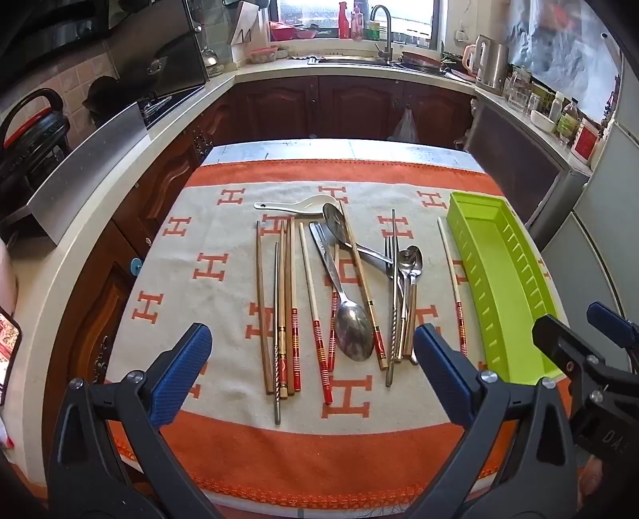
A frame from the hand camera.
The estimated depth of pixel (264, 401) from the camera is 21 centimeters.
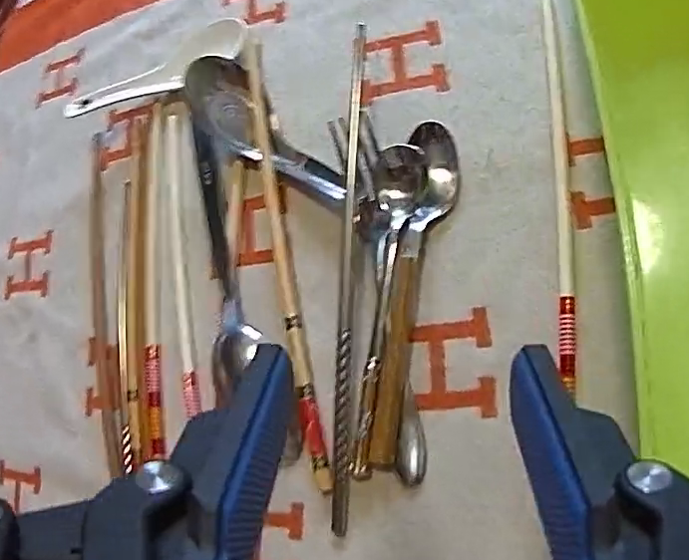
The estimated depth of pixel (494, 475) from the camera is 22 centimeters.
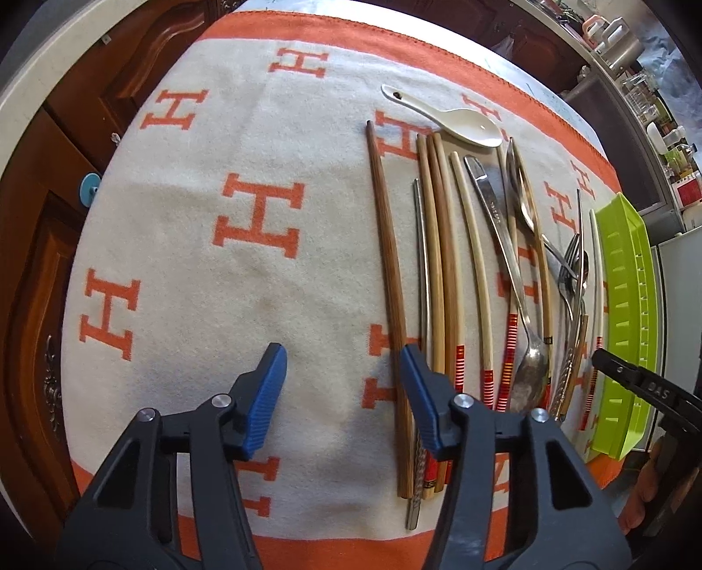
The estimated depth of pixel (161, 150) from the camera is 13 centimeters.
